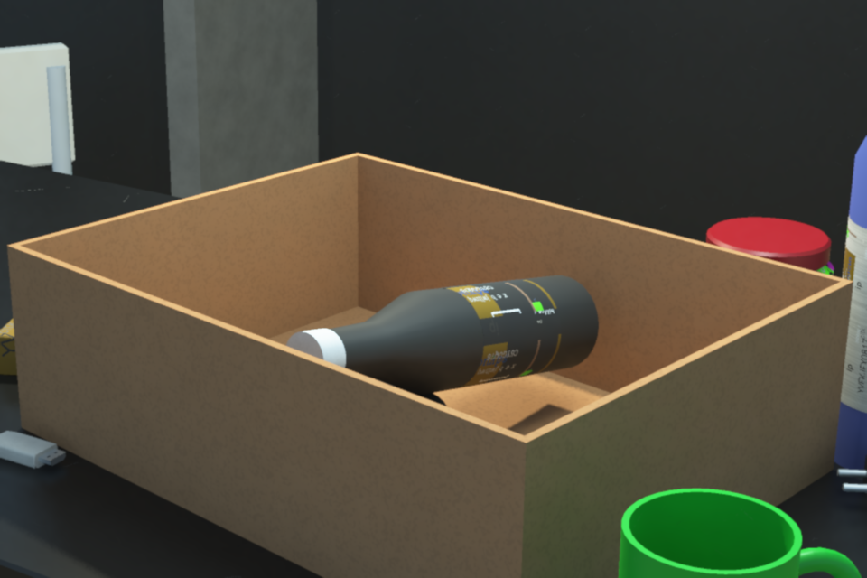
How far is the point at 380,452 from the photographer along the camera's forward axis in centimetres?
79.7

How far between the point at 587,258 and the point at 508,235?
67 mm

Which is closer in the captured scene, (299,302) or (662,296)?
(662,296)

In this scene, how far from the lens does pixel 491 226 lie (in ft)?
3.649

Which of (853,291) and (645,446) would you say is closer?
(645,446)

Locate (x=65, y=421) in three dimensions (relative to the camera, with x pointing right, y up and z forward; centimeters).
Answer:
(-22.2, -8.0, 98.4)

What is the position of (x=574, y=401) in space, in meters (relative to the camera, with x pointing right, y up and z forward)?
(0.092, -0.073, 1.063)

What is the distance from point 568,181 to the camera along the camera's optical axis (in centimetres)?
396.0

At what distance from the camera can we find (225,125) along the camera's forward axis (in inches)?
114.59

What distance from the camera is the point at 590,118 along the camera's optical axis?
12.777 ft

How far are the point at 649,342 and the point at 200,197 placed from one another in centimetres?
30.9

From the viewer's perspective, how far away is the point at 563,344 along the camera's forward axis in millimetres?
1001

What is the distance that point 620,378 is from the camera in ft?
3.505

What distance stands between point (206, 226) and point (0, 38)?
3.382 m

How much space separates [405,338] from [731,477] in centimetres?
19.4

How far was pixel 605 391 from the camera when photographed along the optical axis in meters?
1.079

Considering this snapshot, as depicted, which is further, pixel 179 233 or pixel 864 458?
pixel 179 233
